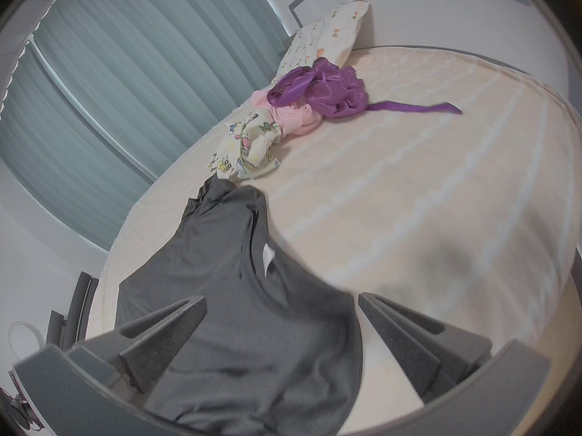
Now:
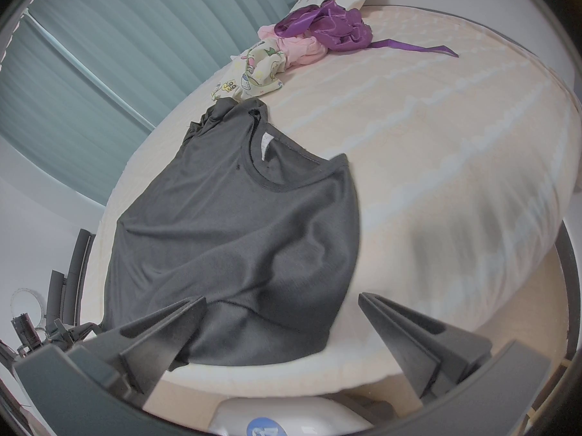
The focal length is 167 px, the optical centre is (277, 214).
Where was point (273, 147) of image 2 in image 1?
[275, 264]
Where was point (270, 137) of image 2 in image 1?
[272, 253]
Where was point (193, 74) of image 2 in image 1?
[190, 124]
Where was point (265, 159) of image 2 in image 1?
[267, 275]
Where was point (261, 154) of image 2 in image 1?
[264, 269]
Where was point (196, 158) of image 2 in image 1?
[196, 245]
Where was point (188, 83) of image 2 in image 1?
[186, 134]
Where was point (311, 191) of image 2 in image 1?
[316, 326]
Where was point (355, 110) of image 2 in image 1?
[359, 215]
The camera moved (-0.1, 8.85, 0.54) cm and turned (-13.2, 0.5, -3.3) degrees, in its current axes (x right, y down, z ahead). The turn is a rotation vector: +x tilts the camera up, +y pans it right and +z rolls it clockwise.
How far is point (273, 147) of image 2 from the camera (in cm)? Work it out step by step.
In image 1: (275, 264)
Lens distortion: small
With the camera's turn undone = (275, 264) rotated by (13.2, -0.5, 3.3) degrees = (272, 224)
Disparity in y = 224 - 147 = 77 px
Pixels from centre = 224 - 214 = 10 px
Depth = (focal length · move down - pixels from centre · move ahead) / disparity = (167 · 8.85 - 10 · 0.54) / 77 = (1477.95 - 5.4) / 77 = 1472.55 / 77 = 19.1 cm
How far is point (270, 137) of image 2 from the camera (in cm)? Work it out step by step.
In image 1: (272, 253)
Lens distortion: small
With the camera's turn undone = (272, 253) rotated by (13.2, -0.5, 3.3) degrees = (270, 213)
Disparity in y = 213 - 137 = 76 px
Pixels from centre = 213 - 214 = -1 px
Depth = (focal length · move down - pixels from centre · move ahead) / disparity = (167 · 8.85 - (-1) · 0.54) / 76 = (1477.95 - (-0.54)) / 76 = 1478.49 / 76 = 19.5 cm
